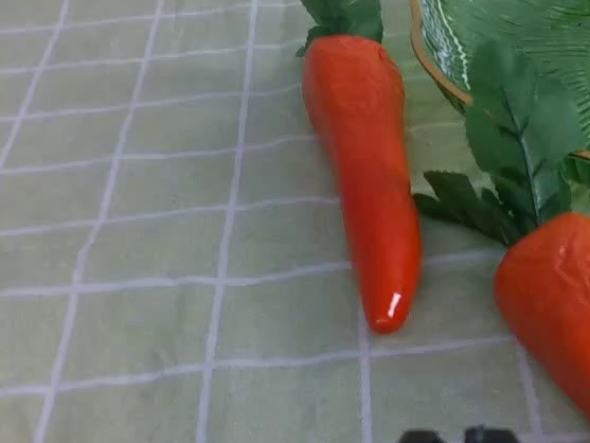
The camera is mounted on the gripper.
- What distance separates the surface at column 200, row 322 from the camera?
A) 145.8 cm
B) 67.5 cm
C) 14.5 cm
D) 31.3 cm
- D) 31.3 cm
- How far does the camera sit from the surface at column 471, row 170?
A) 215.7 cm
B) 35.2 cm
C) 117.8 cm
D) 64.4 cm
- B) 35.2 cm
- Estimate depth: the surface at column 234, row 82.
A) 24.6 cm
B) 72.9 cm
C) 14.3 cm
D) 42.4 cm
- D) 42.4 cm
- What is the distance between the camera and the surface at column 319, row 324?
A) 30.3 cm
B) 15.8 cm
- A) 30.3 cm
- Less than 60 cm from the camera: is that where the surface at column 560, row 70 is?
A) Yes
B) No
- A) Yes
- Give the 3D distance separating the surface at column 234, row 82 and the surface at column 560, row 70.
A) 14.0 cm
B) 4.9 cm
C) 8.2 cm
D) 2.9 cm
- A) 14.0 cm
